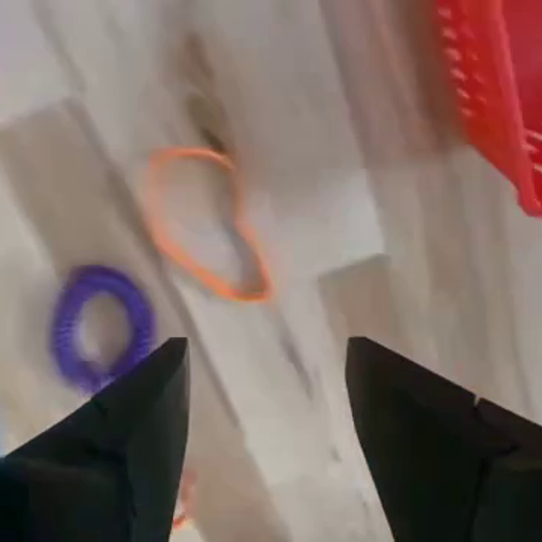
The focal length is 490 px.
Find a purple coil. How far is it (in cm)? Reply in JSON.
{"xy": [95, 279], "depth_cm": 19.7}
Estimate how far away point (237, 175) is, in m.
0.19
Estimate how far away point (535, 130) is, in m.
0.18
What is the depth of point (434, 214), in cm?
20.2
